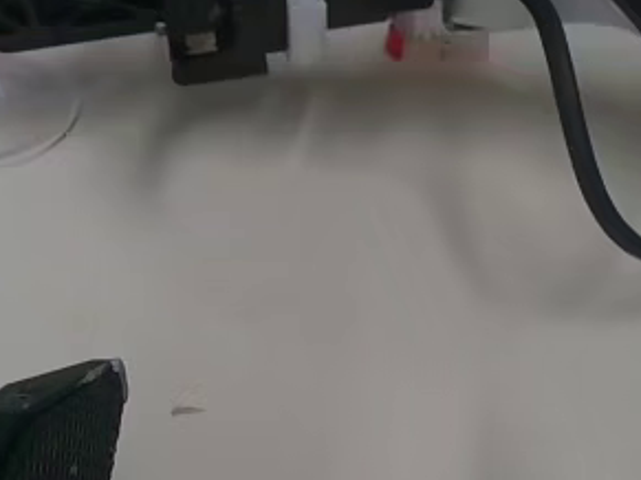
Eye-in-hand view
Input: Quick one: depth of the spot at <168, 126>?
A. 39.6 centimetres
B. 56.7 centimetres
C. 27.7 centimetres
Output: C. 27.7 centimetres
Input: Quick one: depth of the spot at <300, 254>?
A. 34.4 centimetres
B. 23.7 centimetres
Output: B. 23.7 centimetres
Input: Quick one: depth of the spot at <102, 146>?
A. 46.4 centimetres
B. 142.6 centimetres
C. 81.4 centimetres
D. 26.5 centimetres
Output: D. 26.5 centimetres
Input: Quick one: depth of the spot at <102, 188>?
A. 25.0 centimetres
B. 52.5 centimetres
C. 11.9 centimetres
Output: A. 25.0 centimetres
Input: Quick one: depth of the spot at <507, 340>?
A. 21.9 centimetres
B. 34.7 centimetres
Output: A. 21.9 centimetres
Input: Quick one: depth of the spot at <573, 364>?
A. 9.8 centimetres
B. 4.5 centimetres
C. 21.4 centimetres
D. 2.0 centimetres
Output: C. 21.4 centimetres
